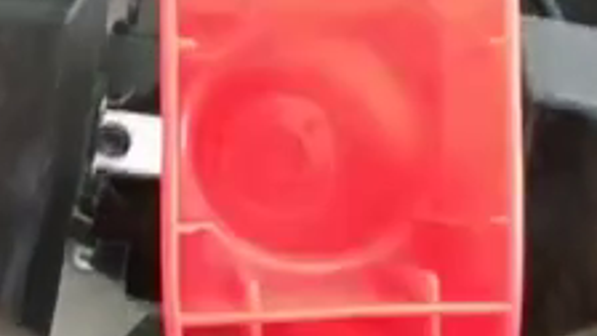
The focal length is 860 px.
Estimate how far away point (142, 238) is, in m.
0.153
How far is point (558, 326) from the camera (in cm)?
11.9
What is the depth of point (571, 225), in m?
0.118
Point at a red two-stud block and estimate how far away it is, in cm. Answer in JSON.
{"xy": [345, 150], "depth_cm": 8.4}
